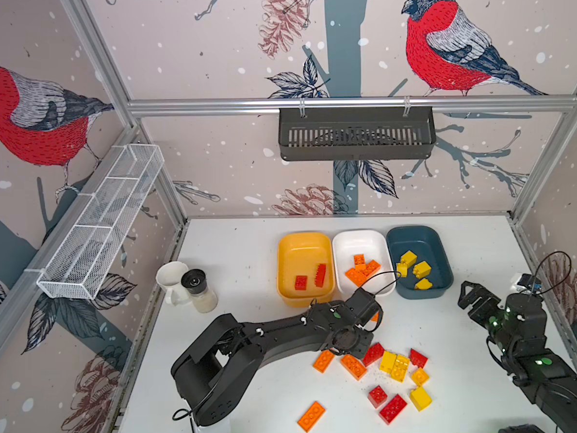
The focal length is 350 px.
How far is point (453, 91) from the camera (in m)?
0.950
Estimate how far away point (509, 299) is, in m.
0.640
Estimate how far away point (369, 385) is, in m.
0.864
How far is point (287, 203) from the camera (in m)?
1.236
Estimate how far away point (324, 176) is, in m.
1.157
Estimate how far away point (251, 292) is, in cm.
102.5
